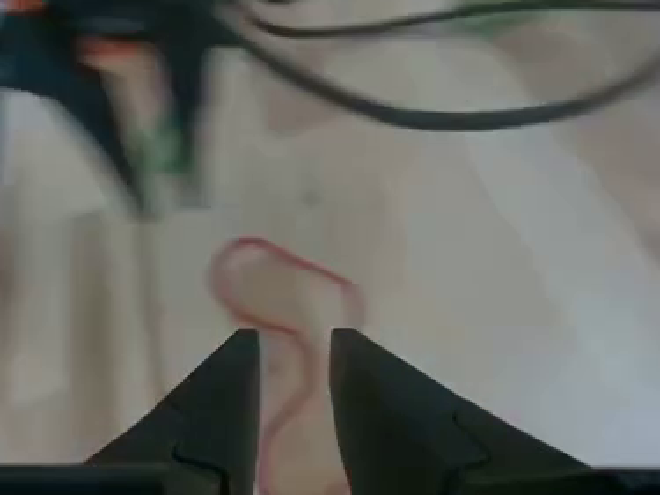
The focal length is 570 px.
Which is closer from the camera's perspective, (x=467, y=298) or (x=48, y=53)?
(x=48, y=53)

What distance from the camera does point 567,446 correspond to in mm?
218

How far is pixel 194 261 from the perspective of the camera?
0.955 ft

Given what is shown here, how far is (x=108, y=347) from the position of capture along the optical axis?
272 mm

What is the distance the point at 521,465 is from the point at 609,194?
0.778 ft

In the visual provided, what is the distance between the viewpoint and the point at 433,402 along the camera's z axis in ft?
0.25

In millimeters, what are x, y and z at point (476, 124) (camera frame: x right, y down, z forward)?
(73, -63, 307)

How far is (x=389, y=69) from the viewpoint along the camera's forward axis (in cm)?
34.1

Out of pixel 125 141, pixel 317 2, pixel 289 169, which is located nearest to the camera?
pixel 125 141

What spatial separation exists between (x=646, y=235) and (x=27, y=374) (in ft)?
0.96

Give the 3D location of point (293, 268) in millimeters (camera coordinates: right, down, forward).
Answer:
(-19, 10, 279)

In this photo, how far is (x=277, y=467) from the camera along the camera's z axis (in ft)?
0.75

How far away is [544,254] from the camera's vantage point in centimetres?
26.1

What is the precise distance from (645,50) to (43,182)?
13.68 inches

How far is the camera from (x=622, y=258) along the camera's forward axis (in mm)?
254

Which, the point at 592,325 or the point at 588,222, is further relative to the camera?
the point at 588,222

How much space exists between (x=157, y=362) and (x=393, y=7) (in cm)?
26.2

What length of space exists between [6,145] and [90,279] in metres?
0.16

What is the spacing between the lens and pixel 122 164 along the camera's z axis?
0.22 m

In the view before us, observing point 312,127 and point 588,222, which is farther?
point 312,127

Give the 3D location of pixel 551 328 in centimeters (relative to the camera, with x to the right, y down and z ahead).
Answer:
(8.7, 3.2, 24.3)

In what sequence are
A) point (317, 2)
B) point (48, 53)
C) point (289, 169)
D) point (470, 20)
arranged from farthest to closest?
1. point (317, 2)
2. point (470, 20)
3. point (289, 169)
4. point (48, 53)

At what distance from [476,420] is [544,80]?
28.0 centimetres
